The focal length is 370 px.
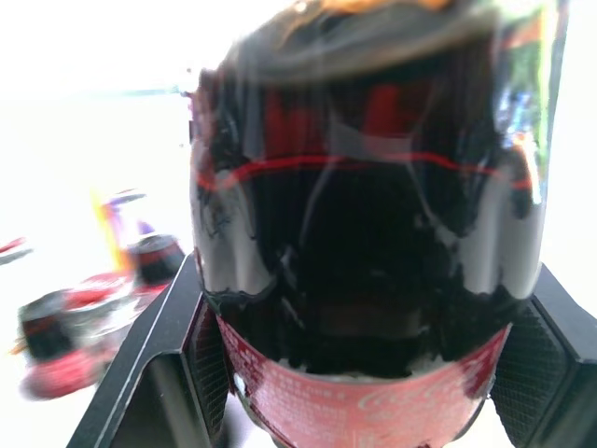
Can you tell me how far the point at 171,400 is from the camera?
0.061 m

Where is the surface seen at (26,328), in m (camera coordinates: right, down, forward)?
(-0.162, 0.064, 0.222)

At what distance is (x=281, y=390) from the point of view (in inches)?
2.26

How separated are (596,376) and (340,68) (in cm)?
5.8

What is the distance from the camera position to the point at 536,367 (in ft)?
0.201

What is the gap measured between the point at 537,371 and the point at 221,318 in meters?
0.054

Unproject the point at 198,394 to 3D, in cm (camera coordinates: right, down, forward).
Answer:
(-1.6, 2.9, 6.2)

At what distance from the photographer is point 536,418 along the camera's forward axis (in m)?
0.061

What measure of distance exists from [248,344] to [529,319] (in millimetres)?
48

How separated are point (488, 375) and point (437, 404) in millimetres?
12

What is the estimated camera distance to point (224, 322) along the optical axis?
60 millimetres

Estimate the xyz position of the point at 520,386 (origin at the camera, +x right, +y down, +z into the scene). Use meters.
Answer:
(0.040, 0.029, 0.064)

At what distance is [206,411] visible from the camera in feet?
0.212

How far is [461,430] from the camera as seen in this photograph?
6.6 cm

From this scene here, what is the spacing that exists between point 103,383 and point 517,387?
2.74 inches

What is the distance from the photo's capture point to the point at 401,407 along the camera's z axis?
56mm

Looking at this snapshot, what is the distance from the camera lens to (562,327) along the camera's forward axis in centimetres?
6.0
